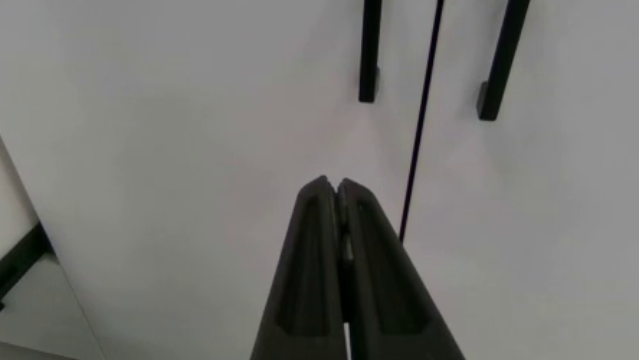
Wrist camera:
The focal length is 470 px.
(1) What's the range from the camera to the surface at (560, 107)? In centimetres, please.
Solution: 32.9
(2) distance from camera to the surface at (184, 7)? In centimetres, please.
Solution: 33.5
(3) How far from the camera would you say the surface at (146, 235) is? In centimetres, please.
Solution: 48.4
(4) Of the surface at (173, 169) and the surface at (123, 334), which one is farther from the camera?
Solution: surface at (123, 334)
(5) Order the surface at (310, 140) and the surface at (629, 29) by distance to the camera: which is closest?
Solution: surface at (629, 29)
